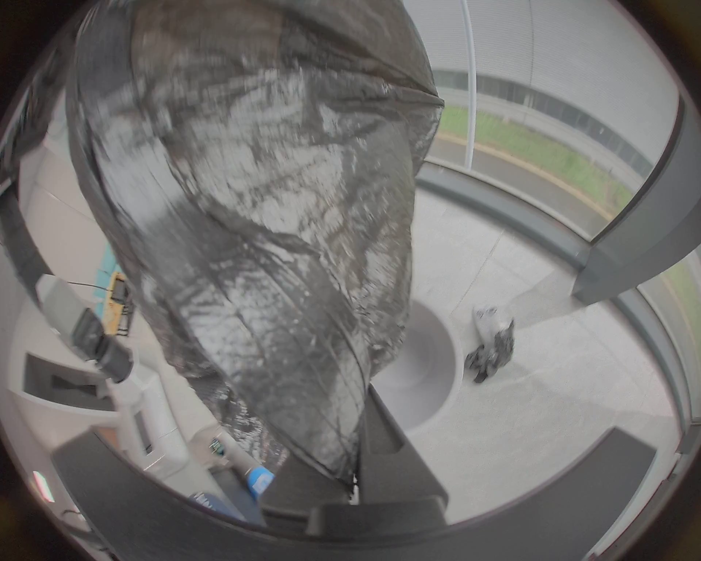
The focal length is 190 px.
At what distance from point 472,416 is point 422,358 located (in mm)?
199

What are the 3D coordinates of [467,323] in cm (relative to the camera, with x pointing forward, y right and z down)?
(42.5, 29.1, 10.2)

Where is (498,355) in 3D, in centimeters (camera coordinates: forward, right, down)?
(31.9, 30.8, 15.2)

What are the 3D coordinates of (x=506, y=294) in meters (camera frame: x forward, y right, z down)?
(0.403, 0.398, 0.033)

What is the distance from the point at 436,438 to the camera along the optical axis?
14.14 inches

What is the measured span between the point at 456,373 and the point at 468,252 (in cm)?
38.1

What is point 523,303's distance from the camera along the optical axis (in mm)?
378

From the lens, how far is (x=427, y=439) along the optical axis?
36.7cm

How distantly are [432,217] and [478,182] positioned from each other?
18.8 cm

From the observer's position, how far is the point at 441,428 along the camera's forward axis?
36.5cm

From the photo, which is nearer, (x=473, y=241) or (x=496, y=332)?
(x=496, y=332)

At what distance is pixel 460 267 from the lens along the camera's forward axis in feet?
1.545

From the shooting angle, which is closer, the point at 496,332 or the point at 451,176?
the point at 496,332

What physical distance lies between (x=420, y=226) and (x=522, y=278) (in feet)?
1.072

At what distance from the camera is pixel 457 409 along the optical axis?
368 mm

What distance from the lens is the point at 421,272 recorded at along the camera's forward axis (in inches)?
20.06

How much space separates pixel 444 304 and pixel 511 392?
0.918 ft

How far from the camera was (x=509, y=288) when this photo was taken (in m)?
0.404

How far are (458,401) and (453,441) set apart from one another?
0.107 meters

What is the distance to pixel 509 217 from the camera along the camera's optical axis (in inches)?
16.48
